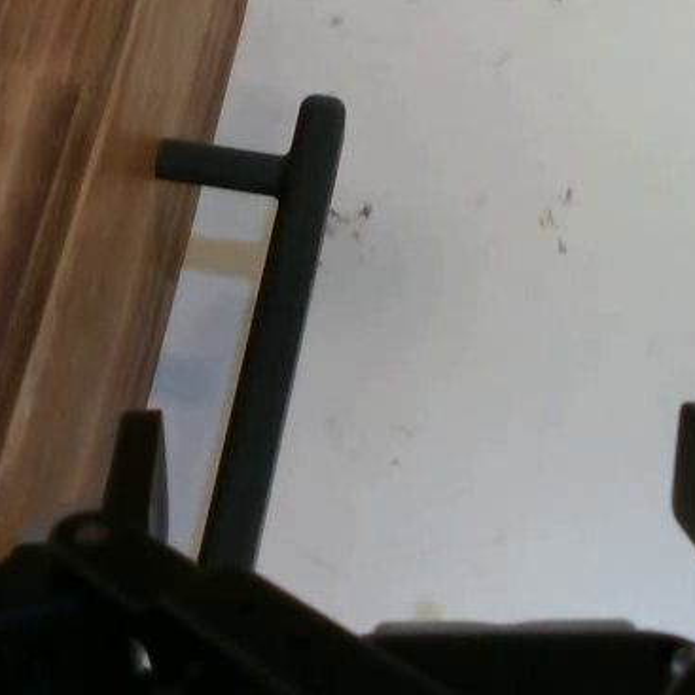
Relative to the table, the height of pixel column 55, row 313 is 4.7 inches.
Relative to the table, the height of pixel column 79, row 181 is 5.0 inches.
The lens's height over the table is 14.8 inches.
